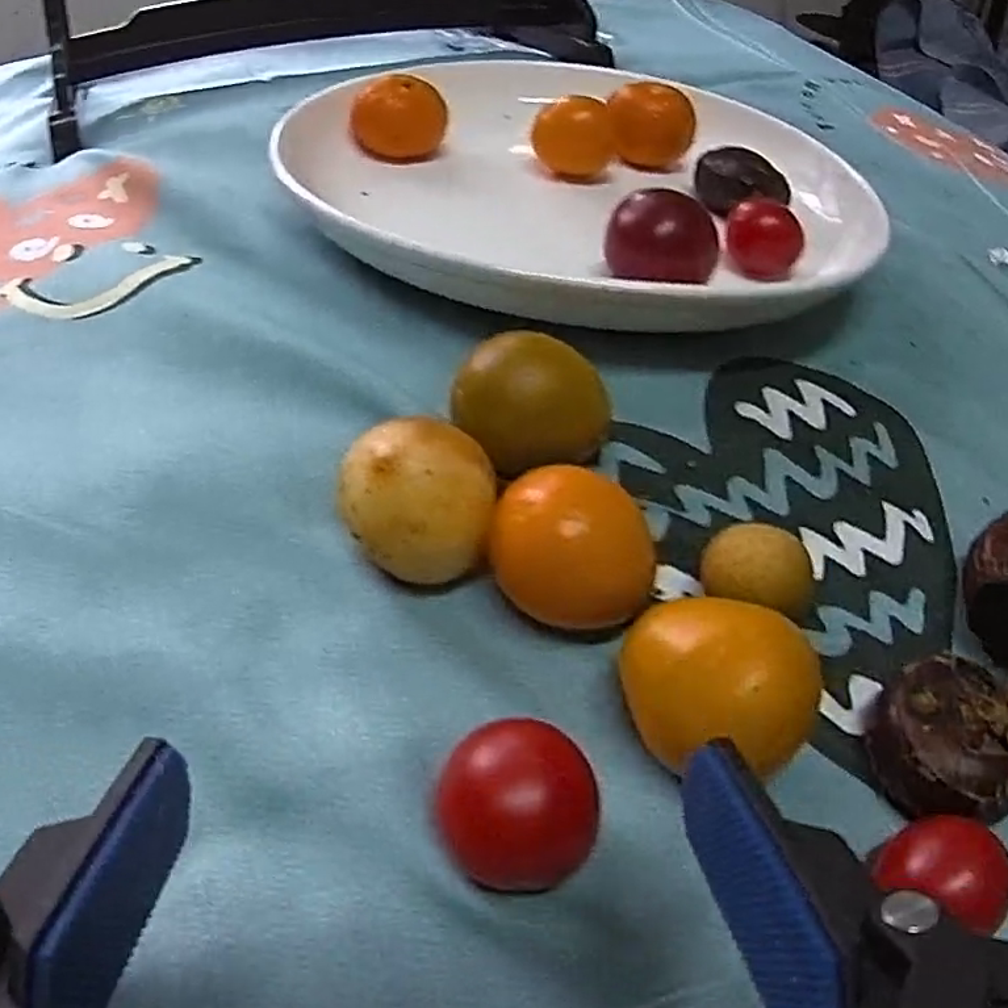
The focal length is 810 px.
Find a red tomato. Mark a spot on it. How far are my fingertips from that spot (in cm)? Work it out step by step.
Where the fingertips would meet: pixel (432, 744), depth ≈ 13.1 cm
Red tomato: pixel (517, 801), depth ≈ 13.0 cm
Ahead = object depth - fingertip depth = 13.0 - 13.1 = -0.1 cm
Right of the fingertips ≈ 1.4 cm
Down from the fingertips ≈ 1.0 cm
Distance = √(ahead² + right² + down²) = √((-0.1)² + 1.4² + 1.0²) = 1.7 cm
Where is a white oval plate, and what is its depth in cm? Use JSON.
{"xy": [481, 225], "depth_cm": 30.0}
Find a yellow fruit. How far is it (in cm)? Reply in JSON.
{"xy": [707, 670], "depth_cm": 14.0}
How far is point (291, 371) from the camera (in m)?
0.237
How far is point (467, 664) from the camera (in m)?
0.174
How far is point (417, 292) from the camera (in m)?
0.270
